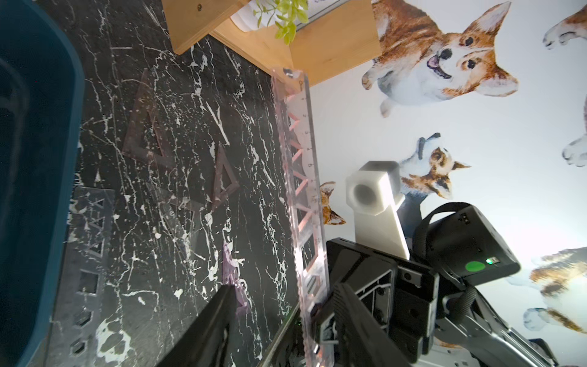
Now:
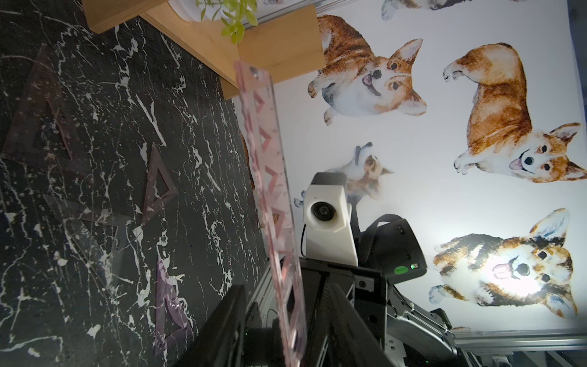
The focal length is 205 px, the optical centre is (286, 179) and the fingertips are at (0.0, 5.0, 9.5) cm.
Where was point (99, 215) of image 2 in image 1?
[181, 201]
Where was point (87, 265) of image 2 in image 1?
[173, 240]
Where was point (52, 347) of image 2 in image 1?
[152, 299]
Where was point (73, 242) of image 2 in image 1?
[164, 220]
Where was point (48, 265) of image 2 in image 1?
[149, 237]
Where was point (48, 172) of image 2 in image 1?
[149, 166]
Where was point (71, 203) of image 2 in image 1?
[162, 190]
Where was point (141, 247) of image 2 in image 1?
[211, 230]
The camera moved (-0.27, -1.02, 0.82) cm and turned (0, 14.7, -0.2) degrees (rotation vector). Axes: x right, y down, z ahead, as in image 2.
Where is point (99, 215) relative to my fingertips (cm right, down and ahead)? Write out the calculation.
Same point in image 1: (181, 201)
Lens distortion: small
With the camera's turn undone = (181, 201) rotated by (0, -14.7, 0.2) degrees = (102, 205)
Shift in y = 205 - 215 = -10 px
Pixels from centre = 205 - 179 = 26 px
Depth = (focal length * move down - pixels from centre * move ahead) / shift = (205 * (-1.02) - 26 * 0.82) / (-10) = (-209.1 - 21.32) / (-10) = -230.42 / (-10) = 23.0 cm
Right of the camera ~ -21.0 cm
Down from the camera ~ 3.8 cm
Offset = (right, down, depth) - fingertips = (-21.0, 3.8, 23.0) - (0.0, 5.0, 9.5) = (-21.0, -1.2, 13.5) cm
Between the fingers? no
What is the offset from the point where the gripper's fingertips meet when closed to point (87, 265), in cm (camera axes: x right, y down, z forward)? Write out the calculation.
Same point in image 1: (173, 240)
Lens distortion: small
With the camera's turn undone = (173, 240) rotated by (0, -14.7, 0.2) degrees = (91, 252)
Shift in y = 252 - 265 = -13 px
Pixels from centre = 252 - 179 = 73 px
Depth = (focal length * move down - pixels from centre * move ahead) / shift = (205 * (-1.02) - 73 * 0.82) / (-13) = (-209.1 - 59.86) / (-13) = -268.96 / (-13) = 20.7 cm
Right of the camera ~ -20.1 cm
Down from the camera ~ 8.2 cm
Offset = (right, down, depth) - fingertips = (-20.1, 8.2, 20.7) - (0.0, 5.0, 9.5) = (-20.1, 3.2, 11.2) cm
Between the fingers? no
